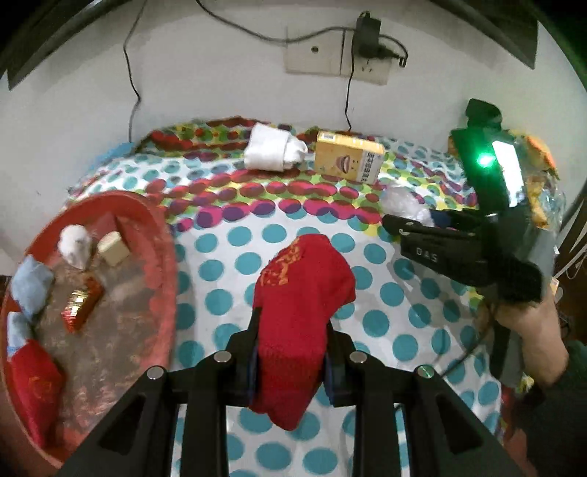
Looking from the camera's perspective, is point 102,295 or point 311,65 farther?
point 311,65

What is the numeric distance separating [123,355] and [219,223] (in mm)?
164

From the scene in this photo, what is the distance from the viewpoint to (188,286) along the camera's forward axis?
0.604 ft

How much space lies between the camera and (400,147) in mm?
352

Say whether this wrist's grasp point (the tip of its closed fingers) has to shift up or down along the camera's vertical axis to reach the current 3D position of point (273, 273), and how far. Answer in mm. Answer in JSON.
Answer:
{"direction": "up", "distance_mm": 25}

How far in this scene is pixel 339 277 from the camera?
0.360ft

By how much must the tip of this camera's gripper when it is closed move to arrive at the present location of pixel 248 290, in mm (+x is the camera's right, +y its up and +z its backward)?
(-34, 3, -54)

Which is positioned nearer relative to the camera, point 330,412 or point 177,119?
point 330,412

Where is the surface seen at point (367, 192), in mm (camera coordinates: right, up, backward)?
(99, 76, -266)

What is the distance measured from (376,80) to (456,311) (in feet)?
1.168

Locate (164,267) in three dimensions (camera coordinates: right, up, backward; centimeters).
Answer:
(-9.6, -1.1, -15.3)

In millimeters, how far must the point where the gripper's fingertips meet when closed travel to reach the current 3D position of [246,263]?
84

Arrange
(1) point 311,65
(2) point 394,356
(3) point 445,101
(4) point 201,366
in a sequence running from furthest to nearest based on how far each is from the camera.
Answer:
(3) point 445,101 → (1) point 311,65 → (2) point 394,356 → (4) point 201,366

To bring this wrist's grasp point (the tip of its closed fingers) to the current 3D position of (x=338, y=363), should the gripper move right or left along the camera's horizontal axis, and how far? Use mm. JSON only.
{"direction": "right", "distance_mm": 17}

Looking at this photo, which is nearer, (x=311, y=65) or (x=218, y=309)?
(x=218, y=309)

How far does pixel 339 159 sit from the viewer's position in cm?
26.0

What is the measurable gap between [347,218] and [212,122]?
0.279m

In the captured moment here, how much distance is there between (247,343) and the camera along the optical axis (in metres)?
0.081

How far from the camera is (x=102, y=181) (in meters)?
0.248

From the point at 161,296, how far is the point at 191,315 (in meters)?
0.037

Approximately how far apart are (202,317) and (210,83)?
13.39 inches

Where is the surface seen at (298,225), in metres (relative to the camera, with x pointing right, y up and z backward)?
(0.009, 0.027, -0.230)

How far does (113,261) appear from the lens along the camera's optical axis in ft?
0.607

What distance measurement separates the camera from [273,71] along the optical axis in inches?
10.35

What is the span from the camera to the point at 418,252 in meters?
0.151

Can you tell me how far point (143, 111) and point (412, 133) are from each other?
50.6cm

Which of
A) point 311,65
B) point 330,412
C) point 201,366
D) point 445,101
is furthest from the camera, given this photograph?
point 445,101
